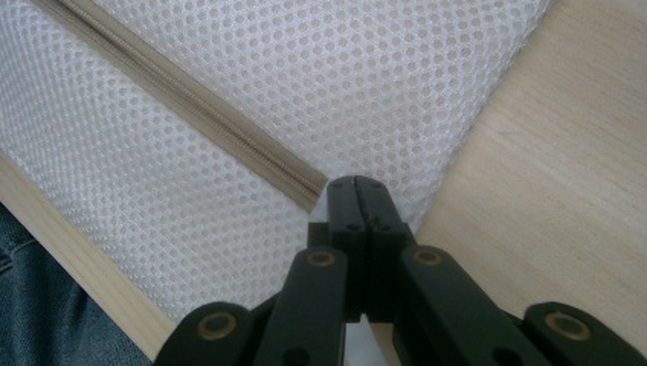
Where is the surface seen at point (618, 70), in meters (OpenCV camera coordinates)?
(0.084, -0.032, 0.094)

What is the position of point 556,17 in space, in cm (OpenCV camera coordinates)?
(6.9, -4.9, 9.8)

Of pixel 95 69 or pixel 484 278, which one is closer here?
pixel 484 278

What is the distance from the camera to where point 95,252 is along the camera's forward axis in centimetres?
13.0

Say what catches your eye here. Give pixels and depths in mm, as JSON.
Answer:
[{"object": "zipper", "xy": [189, 99], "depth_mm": 119}]

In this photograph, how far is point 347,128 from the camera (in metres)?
0.11

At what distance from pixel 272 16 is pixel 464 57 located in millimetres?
65

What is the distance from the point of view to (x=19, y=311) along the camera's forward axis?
18.3 cm

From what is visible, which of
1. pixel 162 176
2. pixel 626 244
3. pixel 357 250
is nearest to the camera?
pixel 357 250

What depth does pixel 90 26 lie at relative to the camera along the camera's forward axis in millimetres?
130

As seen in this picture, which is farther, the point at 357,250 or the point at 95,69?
the point at 95,69

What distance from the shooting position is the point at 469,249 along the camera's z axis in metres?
0.10

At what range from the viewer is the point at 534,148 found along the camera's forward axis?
0.10 meters

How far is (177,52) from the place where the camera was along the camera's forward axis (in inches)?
4.73

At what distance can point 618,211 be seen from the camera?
0.09 m

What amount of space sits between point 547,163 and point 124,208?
143 millimetres

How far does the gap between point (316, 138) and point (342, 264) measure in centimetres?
5.5

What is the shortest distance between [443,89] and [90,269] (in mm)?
146
